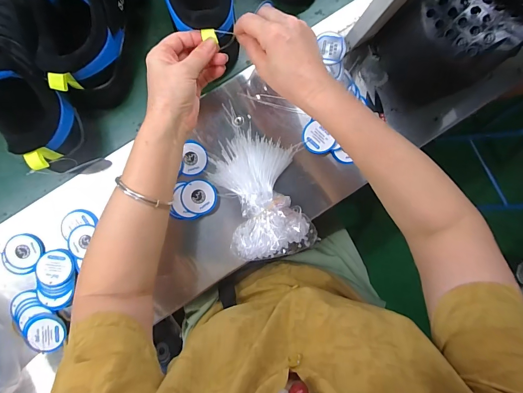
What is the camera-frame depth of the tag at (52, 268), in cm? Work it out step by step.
Opposite edges: (35, 270), (75, 270)
Physical size across the view ≈ 5.6 cm
Size in the image = 75 - 35 = 40 px
Focal length ≈ 310 px
Depth = focal length · physical size / size in the image = 310 · 5.6 / 40 = 43.4 cm
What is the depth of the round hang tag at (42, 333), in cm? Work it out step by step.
Opposite edges: (23, 333), (66, 333)
Physical size across the view ≈ 5.9 cm
Size in the image = 66 - 23 = 43 px
Depth = focal length · physical size / size in the image = 310 · 5.9 / 43 = 42.5 cm
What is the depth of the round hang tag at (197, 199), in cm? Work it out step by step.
Opposite edges: (180, 197), (218, 197)
Physical size across the view ≈ 5.2 cm
Size in the image = 218 - 180 = 38 px
Depth = focal length · physical size / size in the image = 310 · 5.2 / 38 = 42.4 cm
